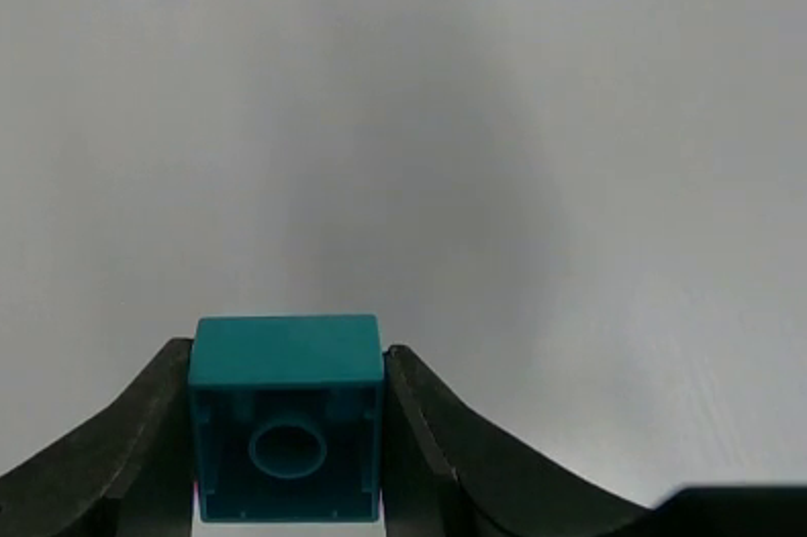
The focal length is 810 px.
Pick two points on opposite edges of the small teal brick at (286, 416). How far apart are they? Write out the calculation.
Physical span ≈ 3.6 cm
Edges: (286, 317), (286, 521)
Span in the image = 521 - 317 = 204 px
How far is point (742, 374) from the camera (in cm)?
31.6
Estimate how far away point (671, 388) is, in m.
0.32
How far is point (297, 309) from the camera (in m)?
0.36
